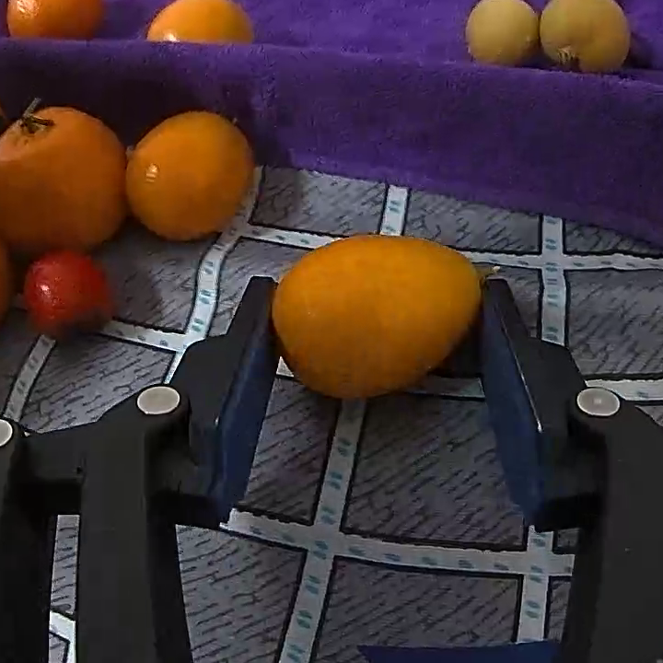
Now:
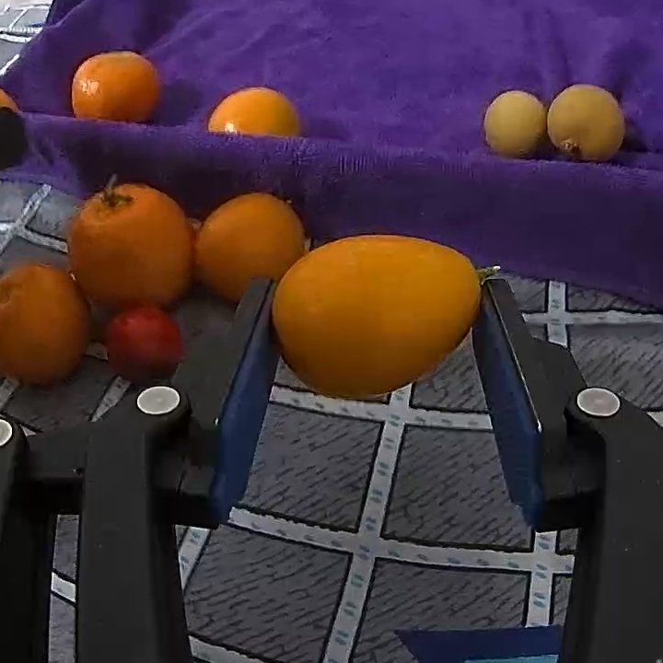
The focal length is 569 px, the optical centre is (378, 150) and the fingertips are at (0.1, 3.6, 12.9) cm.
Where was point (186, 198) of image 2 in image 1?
[117, 119]
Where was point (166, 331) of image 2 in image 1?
[91, 278]
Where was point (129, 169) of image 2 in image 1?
[57, 90]
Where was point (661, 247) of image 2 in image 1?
out of view
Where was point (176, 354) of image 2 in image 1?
[107, 307]
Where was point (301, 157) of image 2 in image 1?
[249, 65]
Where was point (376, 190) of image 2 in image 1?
[337, 105]
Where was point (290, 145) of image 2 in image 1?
[237, 53]
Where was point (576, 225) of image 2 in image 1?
[577, 148]
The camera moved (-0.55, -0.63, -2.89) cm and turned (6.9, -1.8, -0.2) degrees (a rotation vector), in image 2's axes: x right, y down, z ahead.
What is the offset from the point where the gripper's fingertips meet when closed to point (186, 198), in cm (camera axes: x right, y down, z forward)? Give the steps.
In image 1: (117, 119)
Lens distortion: too large to triangulate
Depth by eye ≈ 19.2 cm
Right of the camera ≈ -6.8 cm
Down from the camera ≈ 1.7 cm
Offset = (right, down, depth) - fingertips = (-6.8, 1.7, 19.2) - (0.1, 3.6, 12.9) = (-6.9, -1.9, 6.3) cm
Between the fingers? no
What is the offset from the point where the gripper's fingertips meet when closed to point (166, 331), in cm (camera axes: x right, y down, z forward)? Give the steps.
In image 1: (91, 278)
Lens distortion: too large to triangulate
Depth by eye ≈ 15.1 cm
Right of the camera ≈ -6.2 cm
Down from the camera ≈ 5.2 cm
Offset = (right, down, depth) - fingertips = (-6.2, 5.2, 15.1) - (0.1, 3.6, 12.9) = (-6.3, 1.6, 2.2) cm
Between the fingers? no
